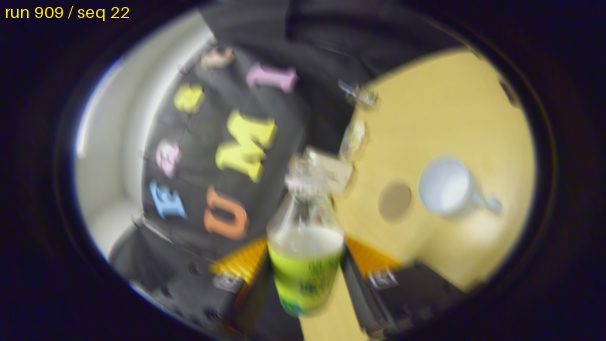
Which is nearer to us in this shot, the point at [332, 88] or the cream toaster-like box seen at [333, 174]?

The cream toaster-like box seen at [333, 174]

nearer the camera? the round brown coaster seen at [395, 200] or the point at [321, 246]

The point at [321, 246]

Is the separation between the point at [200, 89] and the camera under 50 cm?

No

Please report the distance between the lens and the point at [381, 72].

72.9 cm

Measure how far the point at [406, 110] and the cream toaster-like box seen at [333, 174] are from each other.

34.6 cm

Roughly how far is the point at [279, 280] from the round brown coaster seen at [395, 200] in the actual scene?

29.8 cm

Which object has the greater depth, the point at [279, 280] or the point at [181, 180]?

The point at [181, 180]

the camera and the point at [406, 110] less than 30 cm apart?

No

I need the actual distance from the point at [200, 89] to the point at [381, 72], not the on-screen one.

122.0 cm

